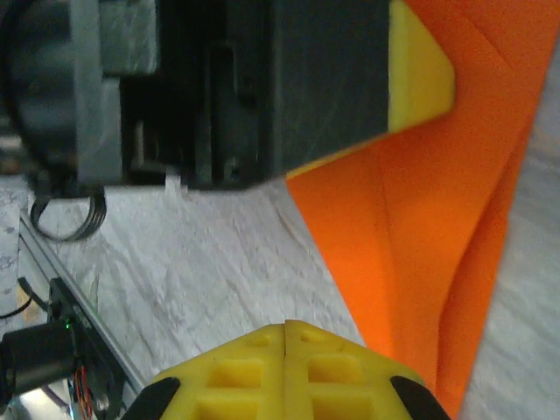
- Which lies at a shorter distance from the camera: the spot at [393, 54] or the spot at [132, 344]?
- The spot at [393, 54]
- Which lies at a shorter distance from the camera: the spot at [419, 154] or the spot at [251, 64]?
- The spot at [251, 64]
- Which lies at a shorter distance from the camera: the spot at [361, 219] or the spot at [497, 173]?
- The spot at [497, 173]
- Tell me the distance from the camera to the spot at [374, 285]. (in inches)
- 5.5 inches
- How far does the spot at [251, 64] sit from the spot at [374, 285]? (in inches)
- 3.8 inches
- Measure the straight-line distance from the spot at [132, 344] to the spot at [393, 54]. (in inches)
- 12.0 inches
